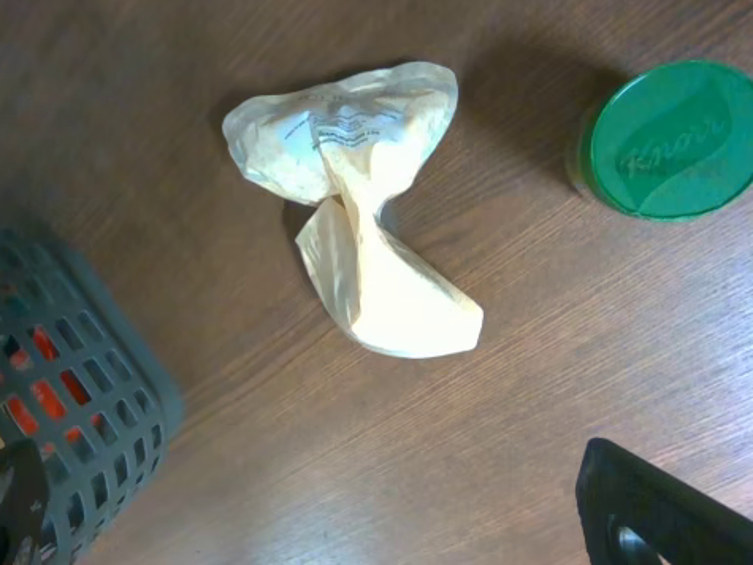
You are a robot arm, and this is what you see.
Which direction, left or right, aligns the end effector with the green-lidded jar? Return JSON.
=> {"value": "right"}
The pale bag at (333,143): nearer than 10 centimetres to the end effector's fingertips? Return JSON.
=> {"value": false}
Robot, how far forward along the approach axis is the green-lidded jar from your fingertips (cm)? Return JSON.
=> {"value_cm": 14.8}
